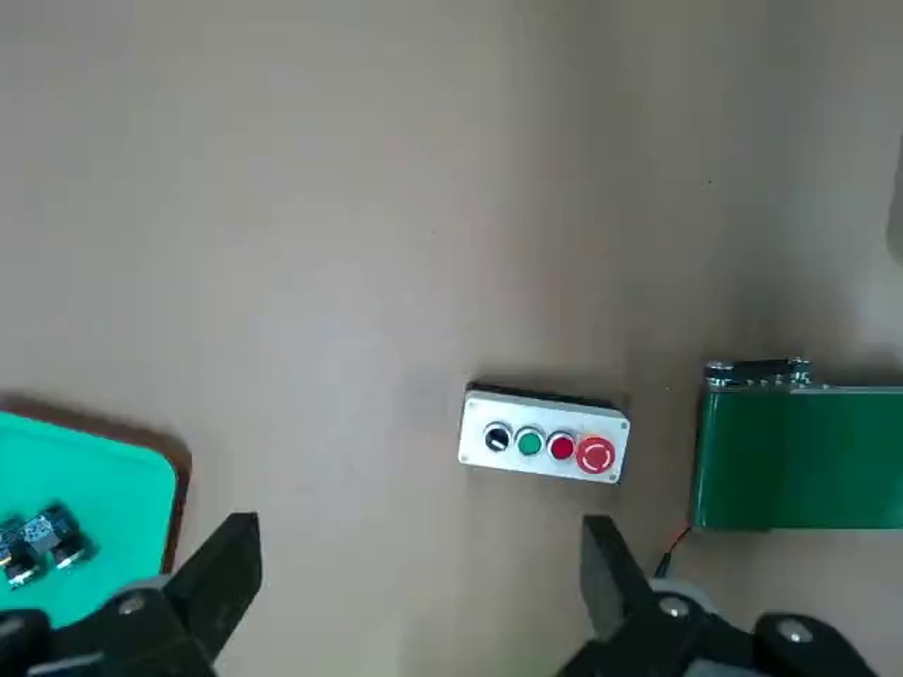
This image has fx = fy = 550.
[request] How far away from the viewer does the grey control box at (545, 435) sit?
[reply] Maybe 55.9 cm.
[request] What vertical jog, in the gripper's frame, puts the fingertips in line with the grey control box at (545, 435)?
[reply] Shift 9.1 cm down.
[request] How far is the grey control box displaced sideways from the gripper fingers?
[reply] I'd say 9.5 cm to the right.
